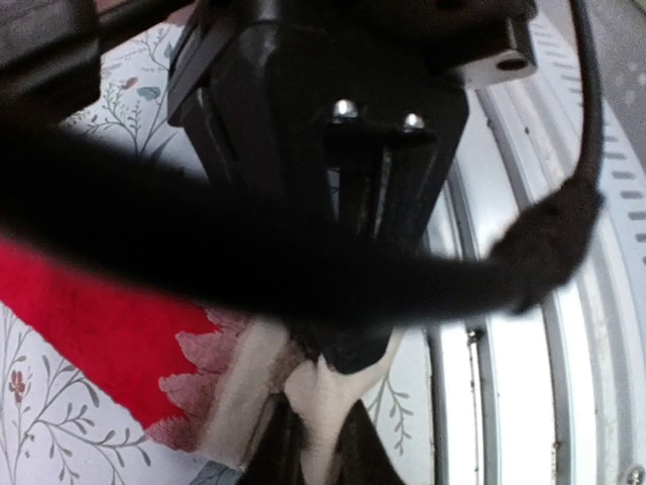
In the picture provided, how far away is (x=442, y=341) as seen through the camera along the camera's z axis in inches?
4.17

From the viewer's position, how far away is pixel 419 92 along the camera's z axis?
7.1 centimetres

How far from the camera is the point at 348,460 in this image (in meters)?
0.06

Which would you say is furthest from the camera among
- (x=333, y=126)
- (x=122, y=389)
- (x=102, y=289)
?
(x=102, y=289)

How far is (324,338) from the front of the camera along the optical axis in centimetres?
7.9

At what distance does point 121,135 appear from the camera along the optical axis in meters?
0.16

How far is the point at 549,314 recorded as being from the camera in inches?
4.06

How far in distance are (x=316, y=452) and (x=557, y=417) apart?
86mm

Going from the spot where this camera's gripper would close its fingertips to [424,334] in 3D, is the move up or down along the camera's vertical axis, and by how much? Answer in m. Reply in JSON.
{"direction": "up", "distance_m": 0.020}

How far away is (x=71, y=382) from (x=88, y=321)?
30mm

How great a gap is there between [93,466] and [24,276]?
0.295ft

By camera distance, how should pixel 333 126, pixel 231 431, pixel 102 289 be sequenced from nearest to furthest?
pixel 333 126 < pixel 231 431 < pixel 102 289

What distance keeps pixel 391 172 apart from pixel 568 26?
0.739ft

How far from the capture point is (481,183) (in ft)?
0.42

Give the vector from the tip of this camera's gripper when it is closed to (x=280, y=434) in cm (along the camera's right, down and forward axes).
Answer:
(-0.9, -0.6, -2.3)

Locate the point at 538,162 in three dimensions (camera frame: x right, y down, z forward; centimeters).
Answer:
(9.5, -3.3, 12.7)

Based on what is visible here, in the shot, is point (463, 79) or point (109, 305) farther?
point (109, 305)

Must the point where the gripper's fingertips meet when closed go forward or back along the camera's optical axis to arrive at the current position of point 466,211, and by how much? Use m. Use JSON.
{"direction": "forward", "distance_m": 0.030}

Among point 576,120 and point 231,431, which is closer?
point 231,431

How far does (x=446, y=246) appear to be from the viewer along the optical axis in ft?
0.39

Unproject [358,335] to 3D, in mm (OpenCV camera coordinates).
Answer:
(9, 23, 78)

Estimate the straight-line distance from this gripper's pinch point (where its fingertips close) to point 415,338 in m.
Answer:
0.04

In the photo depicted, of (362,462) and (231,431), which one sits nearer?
(362,462)

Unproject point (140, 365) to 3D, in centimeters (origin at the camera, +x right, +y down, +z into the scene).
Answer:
(-6.5, 4.6, 10.8)

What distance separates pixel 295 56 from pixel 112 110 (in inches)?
7.14

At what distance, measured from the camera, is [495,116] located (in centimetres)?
14.1

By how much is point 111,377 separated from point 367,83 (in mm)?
128
